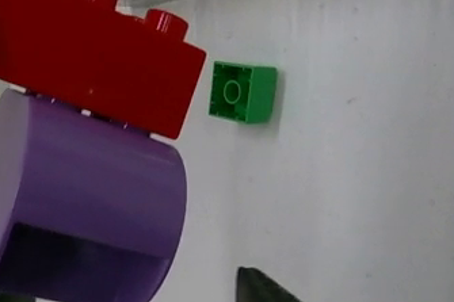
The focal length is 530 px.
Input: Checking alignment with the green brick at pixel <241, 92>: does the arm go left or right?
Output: right
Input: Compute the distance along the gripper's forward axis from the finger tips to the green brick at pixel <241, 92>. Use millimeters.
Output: 162 millimeters
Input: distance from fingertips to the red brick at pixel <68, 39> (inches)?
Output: 3 inches
